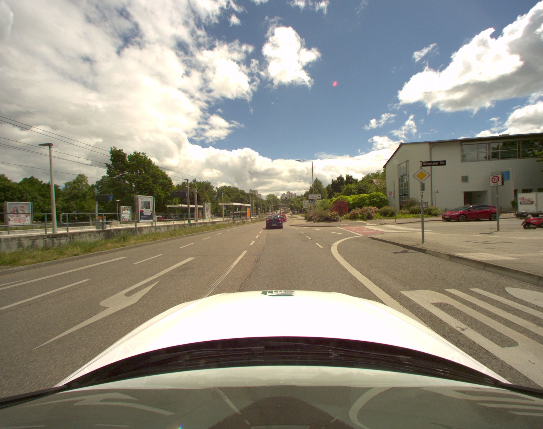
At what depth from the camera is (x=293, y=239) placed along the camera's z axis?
40.4 ft

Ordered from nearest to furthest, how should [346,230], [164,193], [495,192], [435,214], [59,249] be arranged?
[59,249], [346,230], [435,214], [495,192], [164,193]

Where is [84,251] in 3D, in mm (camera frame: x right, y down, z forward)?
(-7342, 1451, 7826)

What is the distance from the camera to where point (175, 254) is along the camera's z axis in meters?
7.99

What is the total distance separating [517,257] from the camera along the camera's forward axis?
5.03m

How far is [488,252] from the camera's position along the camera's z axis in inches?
227

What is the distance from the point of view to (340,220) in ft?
82.4

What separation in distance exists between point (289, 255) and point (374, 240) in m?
5.20

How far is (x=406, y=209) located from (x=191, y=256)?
27.5m

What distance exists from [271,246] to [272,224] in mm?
10112

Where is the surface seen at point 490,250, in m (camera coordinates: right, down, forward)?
(6.47, 1.09, 6.10)

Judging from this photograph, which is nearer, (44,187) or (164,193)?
(164,193)

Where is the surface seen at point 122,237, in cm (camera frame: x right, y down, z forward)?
(-803, 127, 1070)

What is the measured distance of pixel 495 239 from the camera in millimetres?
8046

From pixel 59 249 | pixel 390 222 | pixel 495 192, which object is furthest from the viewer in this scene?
pixel 495 192

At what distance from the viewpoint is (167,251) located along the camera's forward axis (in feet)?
28.9

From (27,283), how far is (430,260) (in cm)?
1029

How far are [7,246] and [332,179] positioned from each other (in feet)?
203

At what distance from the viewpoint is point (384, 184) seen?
59114 mm

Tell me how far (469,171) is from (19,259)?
44.4m

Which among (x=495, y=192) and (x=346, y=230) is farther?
(x=495, y=192)

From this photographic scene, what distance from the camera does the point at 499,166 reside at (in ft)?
96.9

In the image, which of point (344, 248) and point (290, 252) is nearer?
point (290, 252)
